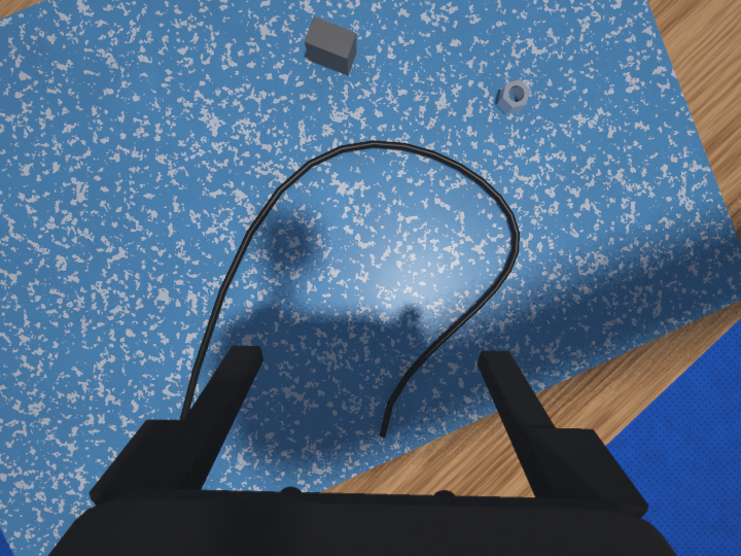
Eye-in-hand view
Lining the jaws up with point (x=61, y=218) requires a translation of 24.3 cm left and 3.1 cm up.
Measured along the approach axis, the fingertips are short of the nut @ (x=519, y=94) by 16.7 cm.
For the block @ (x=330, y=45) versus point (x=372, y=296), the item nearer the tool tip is point (x=372, y=296).
